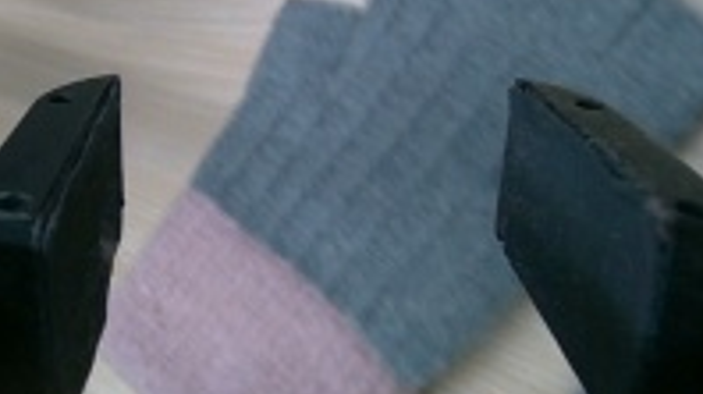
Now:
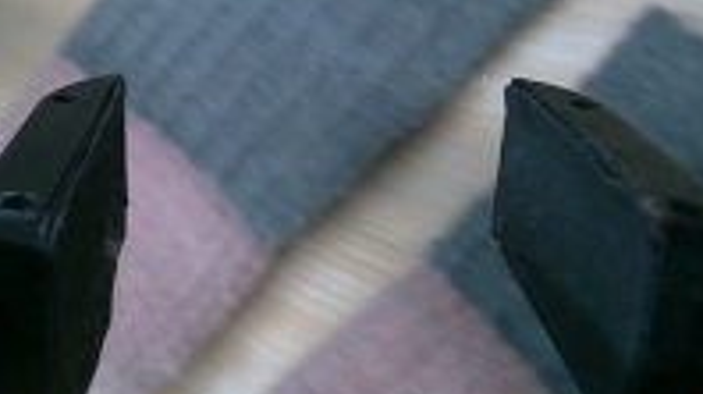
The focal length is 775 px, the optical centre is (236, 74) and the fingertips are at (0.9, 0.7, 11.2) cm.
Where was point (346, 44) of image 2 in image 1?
[476, 185]
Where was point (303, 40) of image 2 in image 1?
[433, 180]
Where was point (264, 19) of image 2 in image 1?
[391, 157]
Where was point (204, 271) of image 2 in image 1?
out of view
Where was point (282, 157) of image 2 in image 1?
[419, 300]
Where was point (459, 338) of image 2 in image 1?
out of view
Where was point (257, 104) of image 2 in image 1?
[391, 244]
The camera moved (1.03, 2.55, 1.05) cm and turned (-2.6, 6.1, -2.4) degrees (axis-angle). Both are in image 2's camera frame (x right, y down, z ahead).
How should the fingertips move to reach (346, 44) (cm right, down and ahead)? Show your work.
In image 1: (476, 185)
Lens distortion: small
Without the rotation = (476, 185) rotated by (2.6, -6.1, 2.4) degrees = (383, 155)
Disparity in y = 155 − 44 = 111 px
Pixels from centre = 155 − 74 = 81 px
Depth = (focal length × move down − pixels from centre × move ahead) / disparity = (775 × 2.55 − 81 × 1.05) / 111 = (1976.25 − 85.05) / 111 = 1891.2 / 111 = 17.0 cm
Right of the camera = (x − centre x) × depth / focal length = (346 − 236) × 17.0 / 775 = 2.4 cm
Down from the camera = (y − centre y) × depth / focal length = (44 − 74) × 17.0 / 775 = -0.7 cm
From the fingertips = (right, down, depth) − fingertips = (2.4, -0.7, 17.0) − (0.9, 0.7, 11.2) = (1.5, -1.4, 5.8) cm
Would closing now pinch that exact spot? no
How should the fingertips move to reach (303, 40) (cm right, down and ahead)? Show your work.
In image 1: (433, 180)
Lens distortion: small
Without the rotation = (433, 180) rotated by (2.6, -6.1, 2.4) degrees = (343, 149)
Disparity in y = 149 − 40 = 109 px
Pixels from centre = 149 − 74 = 75 px
Depth = (focal length × move down − pixels from centre × move ahead) / disparity = (775 × 2.55 − 75 × 1.05) / 109 = (1976.25 − 78.75) / 109 = 1897.5 / 109 = 17.4 cm
Right of the camera = (x − centre x) × depth / focal length = (303 − 236) × 17.4 / 775 = 1.5 cm
Down from the camera = (y − centre y) × depth / focal length = (40 − 74) × 17.4 / 775 = -0.8 cm
From the fingertips = (right, down, depth) − fingertips = (1.5, -0.8, 17.4) − (0.9, 0.7, 11.2) = (0.6, -1.5, 6.2) cm
Would closing now pinch that exact spot? no
